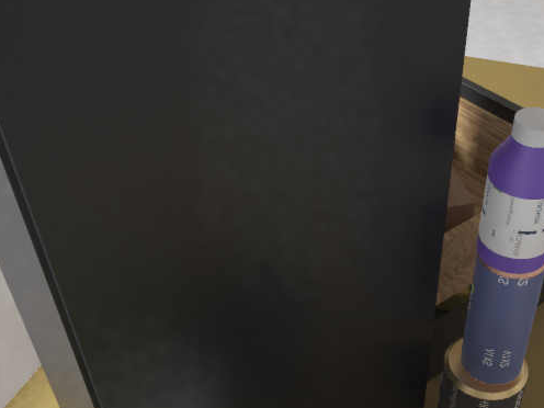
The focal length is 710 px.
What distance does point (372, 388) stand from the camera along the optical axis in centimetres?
60.1

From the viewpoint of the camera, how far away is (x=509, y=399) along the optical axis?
0.585 m

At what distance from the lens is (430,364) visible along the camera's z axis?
2.285ft

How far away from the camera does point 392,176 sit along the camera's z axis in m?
0.470

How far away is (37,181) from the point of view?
0.326 m

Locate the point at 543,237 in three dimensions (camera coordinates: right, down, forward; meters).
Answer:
(0.192, 0.024, 0.486)

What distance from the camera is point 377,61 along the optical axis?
410mm

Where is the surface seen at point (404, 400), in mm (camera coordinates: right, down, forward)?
(124, 184, 649)

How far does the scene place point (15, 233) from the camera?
0.394 meters

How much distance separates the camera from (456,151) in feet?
2.676

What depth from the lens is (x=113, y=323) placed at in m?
0.394

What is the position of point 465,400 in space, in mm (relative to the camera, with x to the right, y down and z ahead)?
(167, 170, 595)
